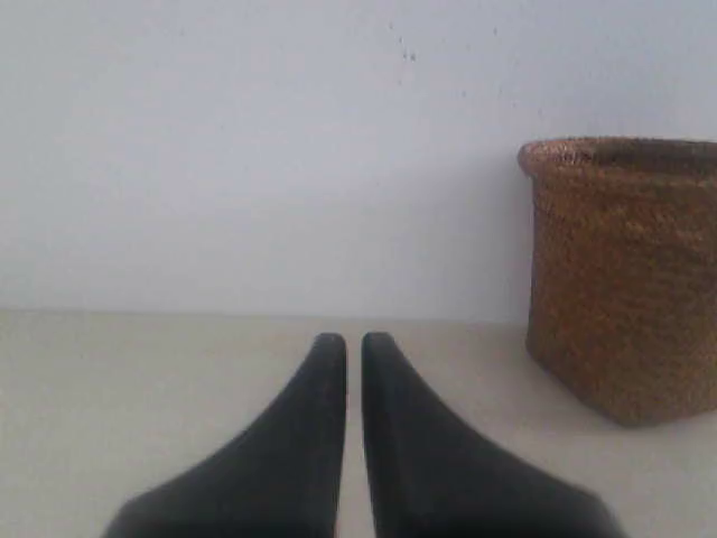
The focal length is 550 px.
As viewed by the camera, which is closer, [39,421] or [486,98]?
[39,421]

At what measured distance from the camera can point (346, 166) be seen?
0.649 meters

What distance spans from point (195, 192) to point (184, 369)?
0.210 meters

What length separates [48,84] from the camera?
0.623 meters

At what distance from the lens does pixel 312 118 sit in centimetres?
63.3

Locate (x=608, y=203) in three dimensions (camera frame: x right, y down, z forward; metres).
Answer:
(0.208, -0.034, 0.458)

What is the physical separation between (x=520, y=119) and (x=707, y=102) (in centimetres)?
20.7

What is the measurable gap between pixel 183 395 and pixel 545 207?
39.1 centimetres

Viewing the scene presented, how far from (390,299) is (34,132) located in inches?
18.27

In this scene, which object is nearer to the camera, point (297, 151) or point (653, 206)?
point (653, 206)

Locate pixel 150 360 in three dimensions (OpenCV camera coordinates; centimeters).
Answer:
(-21.9, 12.4, 59.2)

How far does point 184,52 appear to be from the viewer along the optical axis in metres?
0.610

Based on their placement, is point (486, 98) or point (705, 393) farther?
point (486, 98)

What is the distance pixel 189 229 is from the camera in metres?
0.675

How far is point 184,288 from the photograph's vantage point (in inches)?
27.62

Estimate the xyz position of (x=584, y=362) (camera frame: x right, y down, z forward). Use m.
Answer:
(0.217, 0.113, 0.530)

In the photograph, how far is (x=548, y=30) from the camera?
602 millimetres

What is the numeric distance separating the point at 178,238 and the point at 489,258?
0.383 meters

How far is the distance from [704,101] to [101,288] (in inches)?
29.51

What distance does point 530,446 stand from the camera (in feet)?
1.570

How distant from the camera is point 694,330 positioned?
0.473 metres
